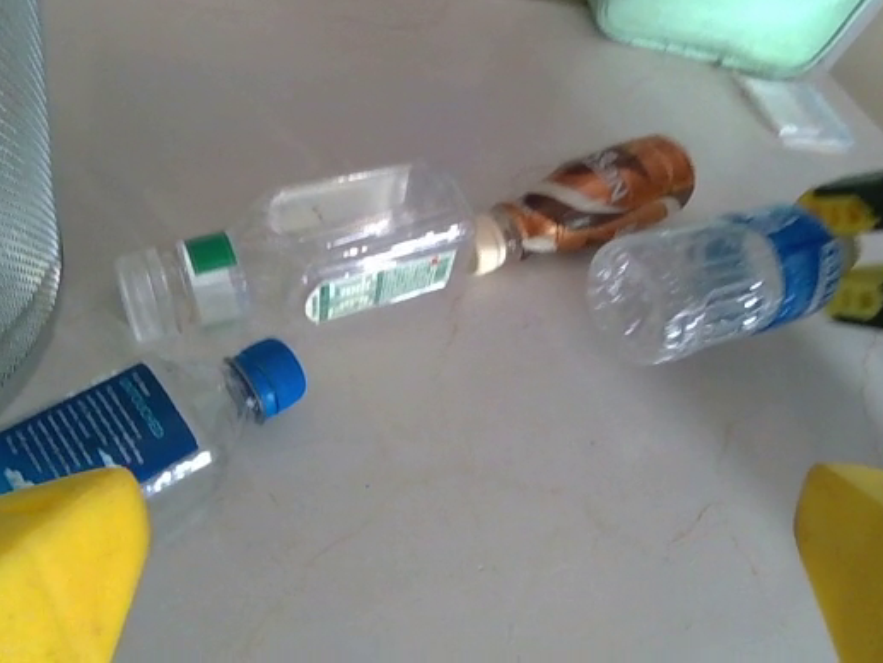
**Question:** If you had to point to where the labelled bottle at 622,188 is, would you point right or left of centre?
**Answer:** Right.

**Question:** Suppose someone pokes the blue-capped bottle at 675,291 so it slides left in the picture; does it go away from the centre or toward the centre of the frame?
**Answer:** Toward the centre.

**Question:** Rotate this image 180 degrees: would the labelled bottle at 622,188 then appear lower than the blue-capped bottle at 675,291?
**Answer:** Yes.

